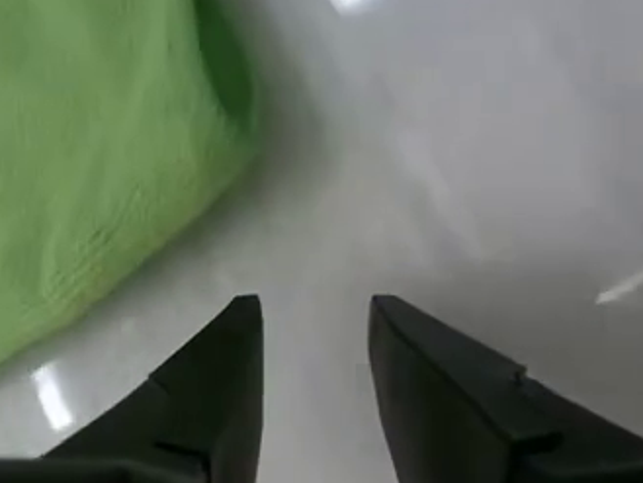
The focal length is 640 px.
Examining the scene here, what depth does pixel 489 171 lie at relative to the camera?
0.12 metres

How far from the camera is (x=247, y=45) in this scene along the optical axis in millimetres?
142

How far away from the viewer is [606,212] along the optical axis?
10.7cm

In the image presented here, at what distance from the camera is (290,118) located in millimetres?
136

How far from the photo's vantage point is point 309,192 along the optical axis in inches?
5.30

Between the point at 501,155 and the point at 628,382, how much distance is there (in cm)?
4.2

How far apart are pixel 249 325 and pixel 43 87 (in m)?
0.12

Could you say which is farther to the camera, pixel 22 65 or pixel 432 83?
pixel 22 65

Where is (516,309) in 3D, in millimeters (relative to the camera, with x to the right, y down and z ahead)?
(34, 12, 114)

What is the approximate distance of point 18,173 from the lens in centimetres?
17.5

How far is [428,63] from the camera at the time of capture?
4.76 inches

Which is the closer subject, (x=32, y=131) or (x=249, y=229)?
(x=249, y=229)

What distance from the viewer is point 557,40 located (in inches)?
4.31

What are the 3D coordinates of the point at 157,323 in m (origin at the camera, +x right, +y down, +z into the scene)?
(-0.042, 0.021, 0.158)

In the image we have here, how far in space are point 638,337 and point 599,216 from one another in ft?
0.07

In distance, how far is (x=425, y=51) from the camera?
0.12 meters

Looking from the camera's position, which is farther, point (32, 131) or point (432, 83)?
point (32, 131)

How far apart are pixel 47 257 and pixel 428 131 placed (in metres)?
0.11

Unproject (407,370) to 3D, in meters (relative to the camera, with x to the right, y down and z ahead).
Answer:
(0.012, 0.018, 0.093)

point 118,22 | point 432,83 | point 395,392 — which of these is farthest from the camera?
point 118,22

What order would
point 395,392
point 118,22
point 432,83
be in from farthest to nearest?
point 118,22 > point 432,83 > point 395,392

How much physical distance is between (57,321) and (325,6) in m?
0.11
